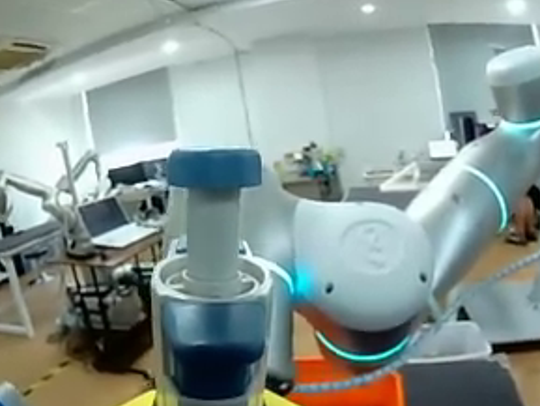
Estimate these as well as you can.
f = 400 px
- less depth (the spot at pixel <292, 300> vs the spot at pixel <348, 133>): the spot at pixel <292, 300>
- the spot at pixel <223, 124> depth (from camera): 5.47m
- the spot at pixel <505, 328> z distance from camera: 1.85m
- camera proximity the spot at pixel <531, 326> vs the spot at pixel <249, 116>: the spot at pixel <531, 326>
